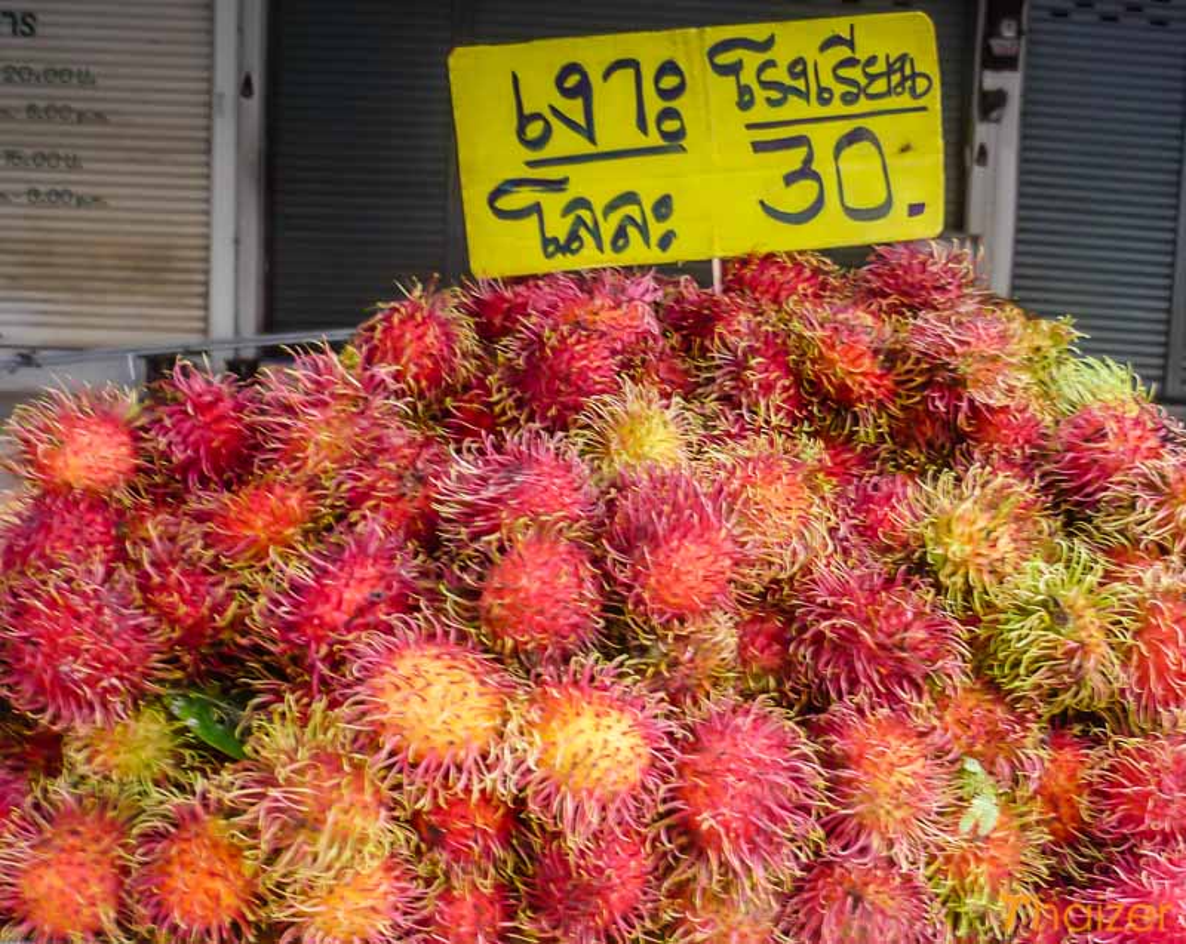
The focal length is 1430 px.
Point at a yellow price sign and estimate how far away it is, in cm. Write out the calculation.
Position in the image: (698, 141)
Edges: (458, 159), (939, 123)
Size in the image = sqrt((939 - 458)^2 + (159 - 123)^2) = 482 px
Real size ≈ 25.4 cm
Distance from the camera = focal length * real size / size in the image = 1430 * 25.4 / 482 = 75.4 cm
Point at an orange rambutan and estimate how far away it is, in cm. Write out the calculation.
Position in the image: (590, 750)
Edges: (578, 661), (601, 827)
Size in the image = sqrt((601 - 578)^2 + (827 - 661)^2) = 168 px
Real size ≈ 6.2 cm
Distance from the camera = focal length * real size / size in the image = 1430 * 6.2 / 168 = 52.8 cm
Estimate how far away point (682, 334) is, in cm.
70.3
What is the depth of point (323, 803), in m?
0.520
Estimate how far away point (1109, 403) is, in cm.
66.1
